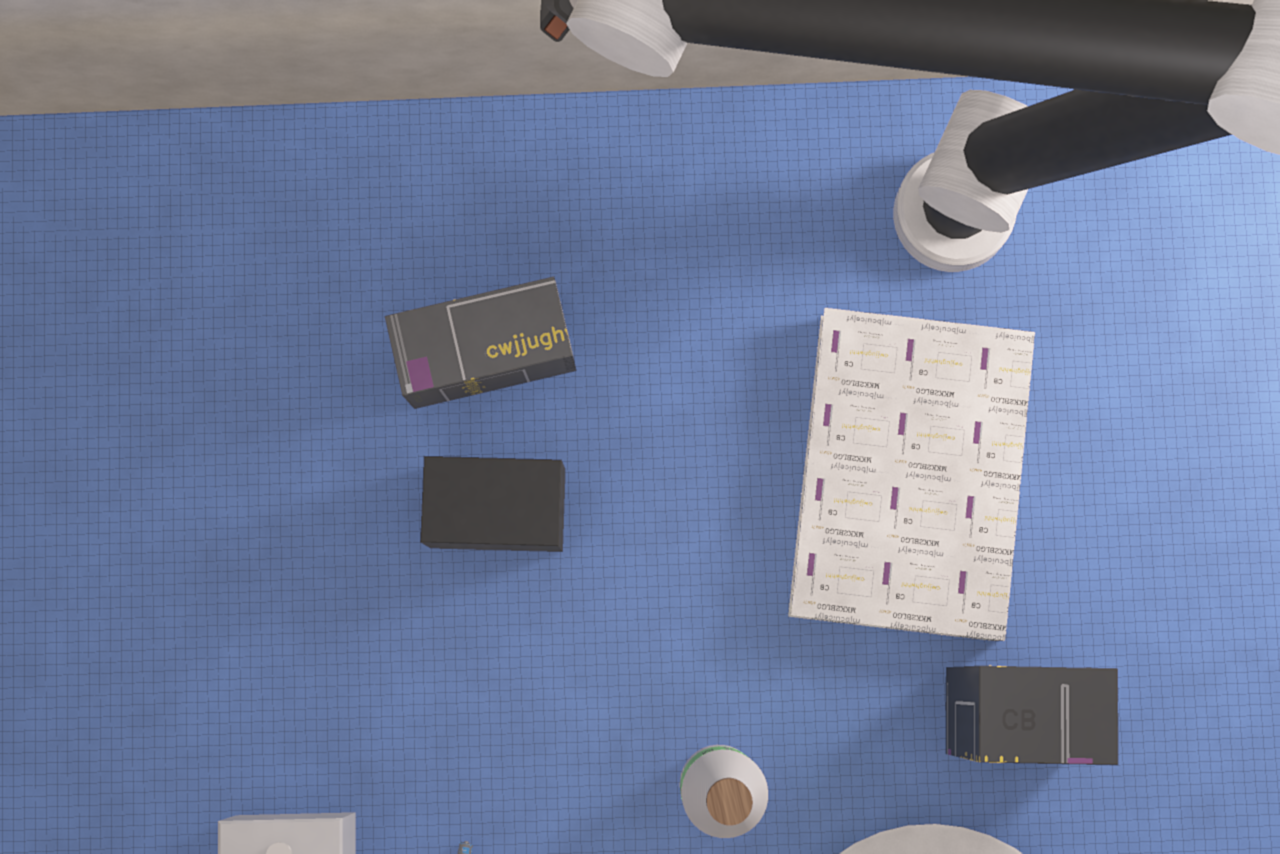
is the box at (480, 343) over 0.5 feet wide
no

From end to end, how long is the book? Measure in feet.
~0.8 feet

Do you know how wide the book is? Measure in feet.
~0.5 feet

